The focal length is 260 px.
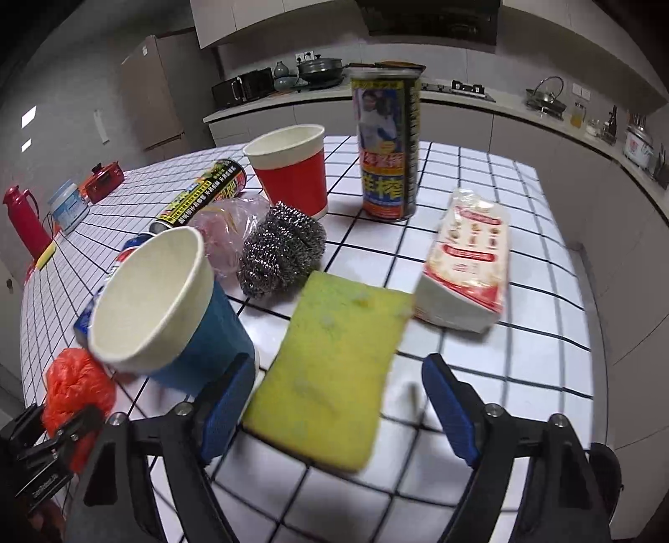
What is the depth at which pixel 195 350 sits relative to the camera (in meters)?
0.092

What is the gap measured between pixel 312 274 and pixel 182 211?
0.160m

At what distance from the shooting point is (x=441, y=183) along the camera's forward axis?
25.6 cm

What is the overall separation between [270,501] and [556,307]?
22.8cm

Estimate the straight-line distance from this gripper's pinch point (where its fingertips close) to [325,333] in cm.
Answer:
1.5

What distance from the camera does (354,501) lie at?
9.4 centimetres

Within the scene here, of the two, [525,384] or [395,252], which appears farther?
[395,252]

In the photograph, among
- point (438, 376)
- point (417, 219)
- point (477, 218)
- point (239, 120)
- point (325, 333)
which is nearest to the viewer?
point (438, 376)

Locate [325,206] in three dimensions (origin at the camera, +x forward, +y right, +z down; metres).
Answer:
(0.233, -0.010, -0.077)

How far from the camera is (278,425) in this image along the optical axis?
106 millimetres

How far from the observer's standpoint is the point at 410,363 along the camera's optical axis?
0.138 meters

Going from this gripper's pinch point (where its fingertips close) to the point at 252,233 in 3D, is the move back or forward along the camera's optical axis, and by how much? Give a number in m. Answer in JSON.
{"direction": "forward", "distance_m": 0.038}

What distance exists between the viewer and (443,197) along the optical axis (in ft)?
0.781

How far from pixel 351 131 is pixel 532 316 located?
1.555 metres

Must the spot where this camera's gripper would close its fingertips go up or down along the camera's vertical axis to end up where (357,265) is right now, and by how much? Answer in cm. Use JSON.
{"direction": "up", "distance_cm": 5.3}

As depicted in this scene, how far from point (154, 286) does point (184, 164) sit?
536 millimetres

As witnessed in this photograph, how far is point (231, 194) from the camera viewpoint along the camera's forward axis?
26.6 centimetres

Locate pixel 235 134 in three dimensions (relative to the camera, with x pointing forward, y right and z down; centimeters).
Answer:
(163.8, -79.6, -120.3)

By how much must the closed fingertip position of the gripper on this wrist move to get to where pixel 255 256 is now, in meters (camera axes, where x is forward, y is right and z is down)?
(0.027, -0.052, -0.057)

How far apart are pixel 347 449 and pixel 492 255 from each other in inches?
5.55

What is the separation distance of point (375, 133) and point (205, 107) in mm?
2384

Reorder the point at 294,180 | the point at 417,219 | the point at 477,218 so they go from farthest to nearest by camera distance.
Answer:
the point at 417,219 > the point at 294,180 > the point at 477,218

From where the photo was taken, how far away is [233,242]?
0.167 metres

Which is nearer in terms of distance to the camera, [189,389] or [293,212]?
[189,389]

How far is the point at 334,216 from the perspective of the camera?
0.235 metres

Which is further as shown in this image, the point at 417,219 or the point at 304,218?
the point at 417,219

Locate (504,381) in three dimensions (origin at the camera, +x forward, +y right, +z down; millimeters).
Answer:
(120, 98, 55)
